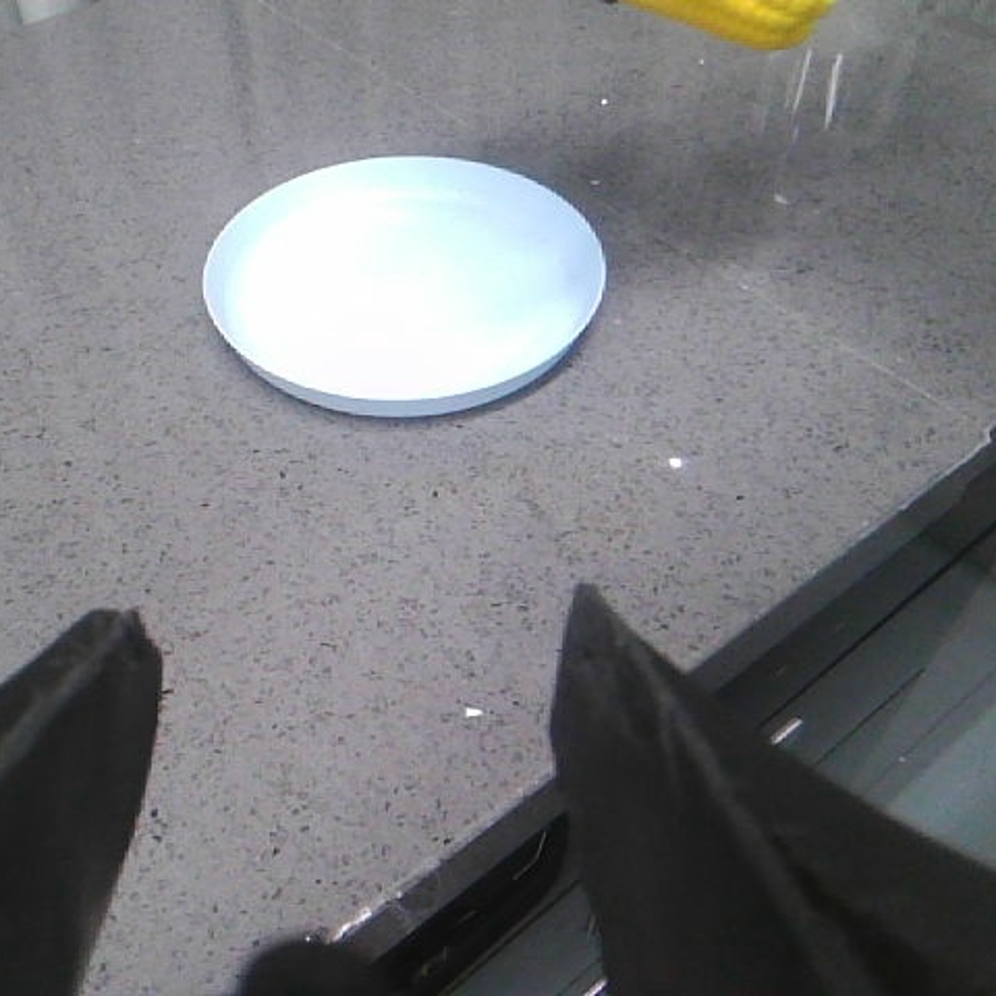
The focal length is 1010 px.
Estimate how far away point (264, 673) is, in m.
0.345
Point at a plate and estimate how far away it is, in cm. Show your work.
Pixel: (399, 285)
Endpoints: (204, 287), (602, 287)
Apparent size = 602 - 204 = 398 px
Physical size ~ 17.9 cm
Distance from the camera = focal length * physical size / apparent size = 1010 * 17.9 / 398 = 45.4 cm
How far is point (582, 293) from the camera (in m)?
0.458
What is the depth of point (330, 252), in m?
0.505
